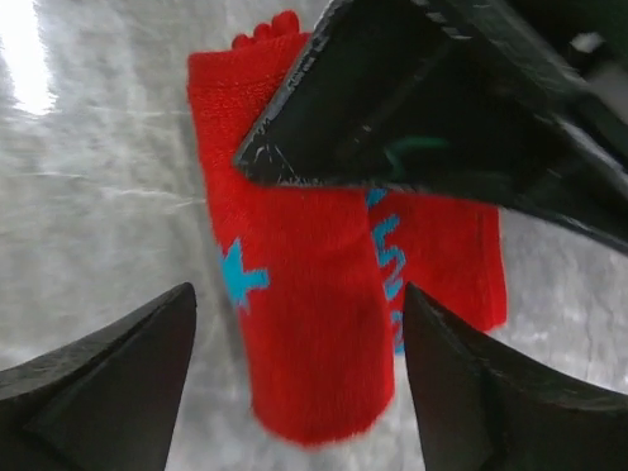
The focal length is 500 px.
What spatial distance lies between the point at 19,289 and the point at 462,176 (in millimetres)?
158

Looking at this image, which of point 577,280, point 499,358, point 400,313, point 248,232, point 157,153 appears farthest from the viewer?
point 577,280

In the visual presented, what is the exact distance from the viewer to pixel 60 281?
0.596 ft

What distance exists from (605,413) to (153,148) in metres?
0.167

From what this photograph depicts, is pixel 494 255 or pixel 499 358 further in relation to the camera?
pixel 494 255

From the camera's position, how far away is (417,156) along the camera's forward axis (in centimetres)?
12.8

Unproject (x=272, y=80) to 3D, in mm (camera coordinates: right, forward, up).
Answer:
(-12, 143, 44)

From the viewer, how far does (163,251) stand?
0.618ft

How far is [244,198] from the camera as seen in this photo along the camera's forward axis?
6.15 inches

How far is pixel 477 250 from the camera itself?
0.684 ft

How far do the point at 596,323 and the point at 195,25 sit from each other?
230mm

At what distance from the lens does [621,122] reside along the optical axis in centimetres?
9.8

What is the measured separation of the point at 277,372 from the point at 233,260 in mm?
40

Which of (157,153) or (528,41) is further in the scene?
(157,153)

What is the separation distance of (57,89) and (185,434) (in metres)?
0.142

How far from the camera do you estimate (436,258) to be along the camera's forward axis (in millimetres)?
207

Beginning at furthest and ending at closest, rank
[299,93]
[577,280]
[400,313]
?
1. [577,280]
2. [400,313]
3. [299,93]

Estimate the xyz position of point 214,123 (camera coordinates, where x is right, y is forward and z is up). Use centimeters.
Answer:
(-3.0, 15.0, 3.4)

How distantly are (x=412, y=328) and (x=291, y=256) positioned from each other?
0.148 ft

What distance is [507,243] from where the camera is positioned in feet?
0.738

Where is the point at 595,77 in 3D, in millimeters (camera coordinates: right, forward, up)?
(54, 94, 30)

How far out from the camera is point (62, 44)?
0.548 ft

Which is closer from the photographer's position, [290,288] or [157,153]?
[290,288]
